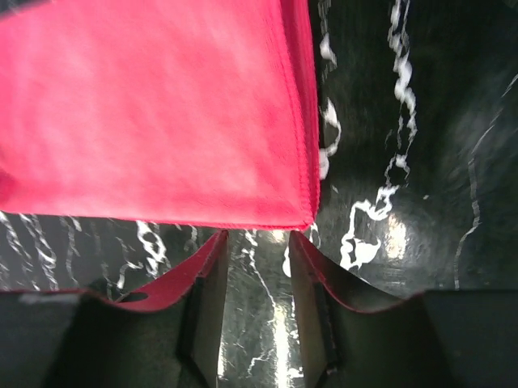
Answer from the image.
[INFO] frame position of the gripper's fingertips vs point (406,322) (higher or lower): higher
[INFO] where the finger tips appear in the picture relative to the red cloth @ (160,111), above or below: below
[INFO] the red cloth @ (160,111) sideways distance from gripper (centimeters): 6.5 left
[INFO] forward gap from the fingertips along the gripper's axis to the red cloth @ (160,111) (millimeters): 97
